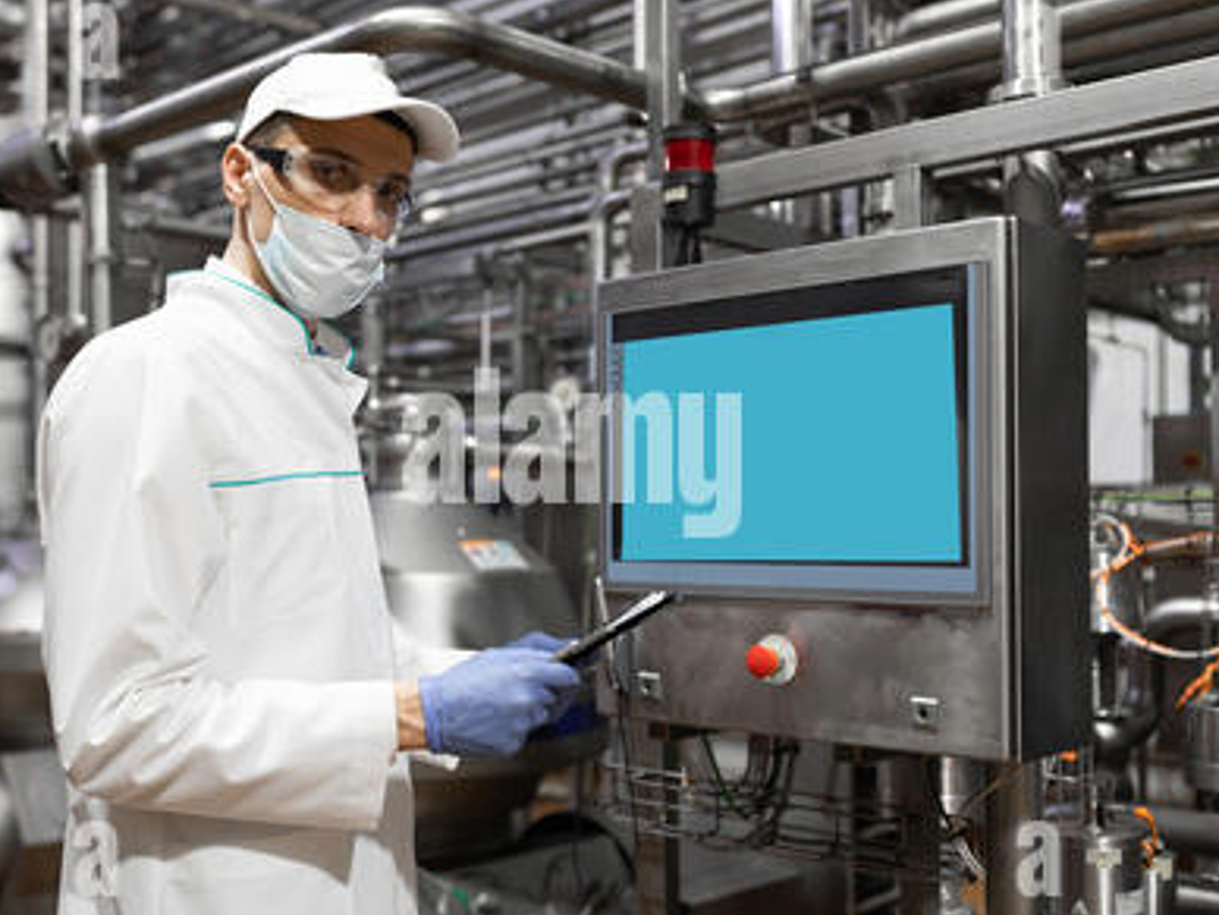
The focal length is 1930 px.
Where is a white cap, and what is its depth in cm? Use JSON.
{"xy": [347, 99], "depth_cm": 199.7}
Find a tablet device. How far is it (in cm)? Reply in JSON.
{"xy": [614, 627], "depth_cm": 203.7}
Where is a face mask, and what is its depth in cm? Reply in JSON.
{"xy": [318, 262], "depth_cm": 206.9}
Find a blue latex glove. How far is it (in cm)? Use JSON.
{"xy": [494, 699], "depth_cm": 191.8}
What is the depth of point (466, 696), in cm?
191.3
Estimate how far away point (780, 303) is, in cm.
225.7
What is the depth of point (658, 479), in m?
2.393
